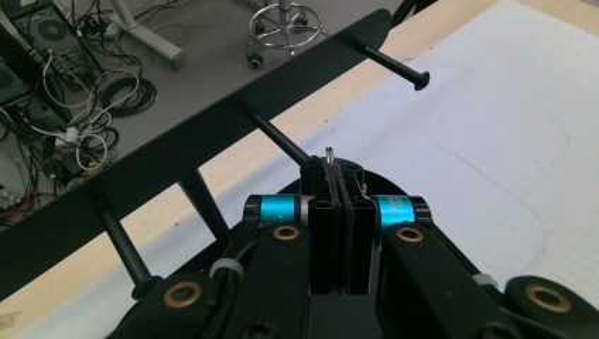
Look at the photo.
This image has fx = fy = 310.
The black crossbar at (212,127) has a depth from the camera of 122 mm.
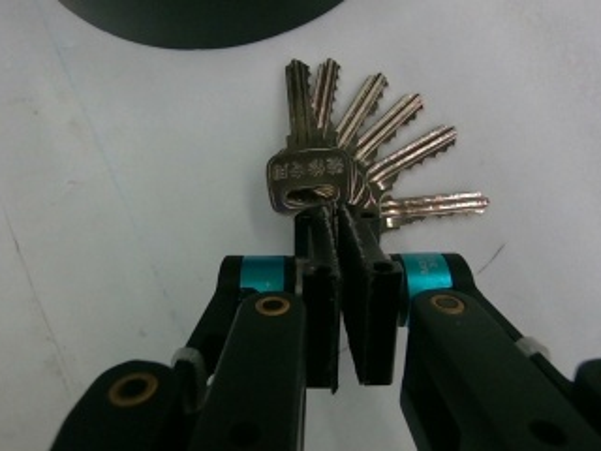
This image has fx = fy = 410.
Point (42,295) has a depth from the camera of 121 mm.
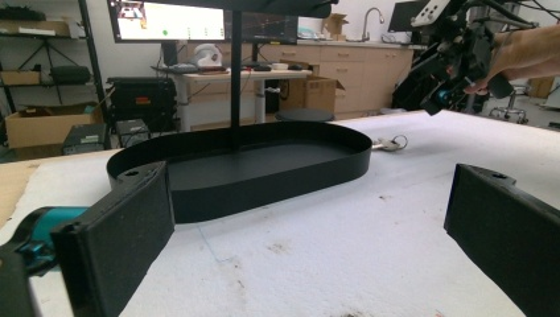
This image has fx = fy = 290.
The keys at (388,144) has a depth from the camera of 417 mm.
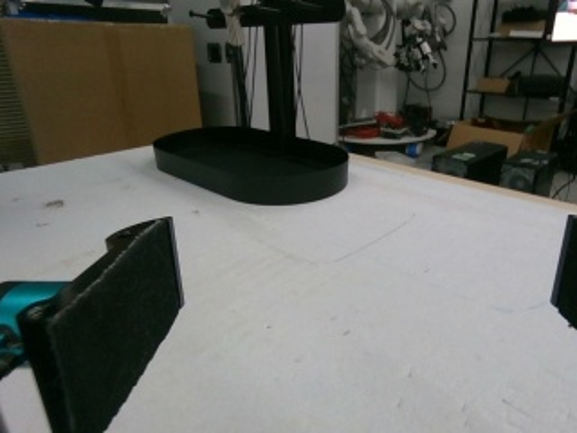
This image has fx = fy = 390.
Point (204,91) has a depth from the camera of 2458 mm.
